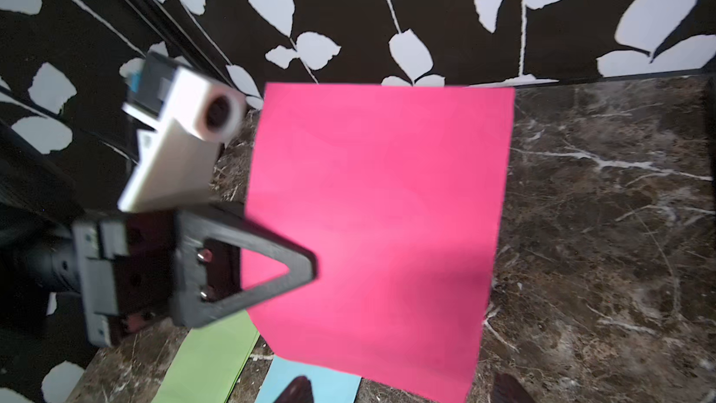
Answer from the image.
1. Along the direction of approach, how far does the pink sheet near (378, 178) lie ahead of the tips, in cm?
Something like 8.2 cm.
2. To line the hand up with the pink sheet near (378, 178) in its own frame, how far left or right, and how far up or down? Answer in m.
The in-plane displacement from the gripper axis to the pink sheet near (378, 178) amounts to 0.012 m left and 0.038 m up.
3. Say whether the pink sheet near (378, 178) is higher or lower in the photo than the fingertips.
The pink sheet near (378, 178) is higher in the photo.
